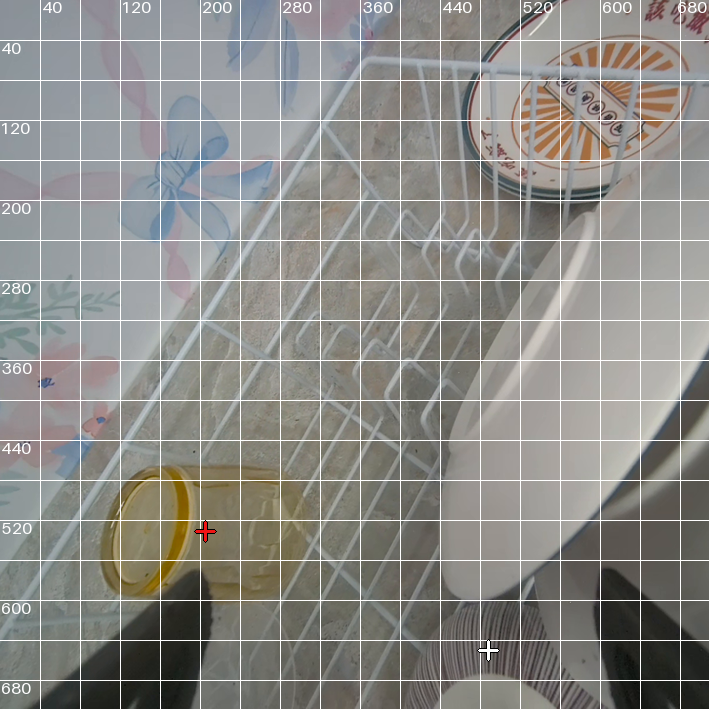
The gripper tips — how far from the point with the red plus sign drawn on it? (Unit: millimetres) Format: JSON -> {"estimate_mm": 162}
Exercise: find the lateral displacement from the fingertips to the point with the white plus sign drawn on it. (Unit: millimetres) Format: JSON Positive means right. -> {"right_mm": 39}
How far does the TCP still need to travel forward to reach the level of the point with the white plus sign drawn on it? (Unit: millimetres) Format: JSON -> {"estimate_mm": 40}
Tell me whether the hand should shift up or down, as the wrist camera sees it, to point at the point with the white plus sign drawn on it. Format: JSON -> {"estimate": "down"}
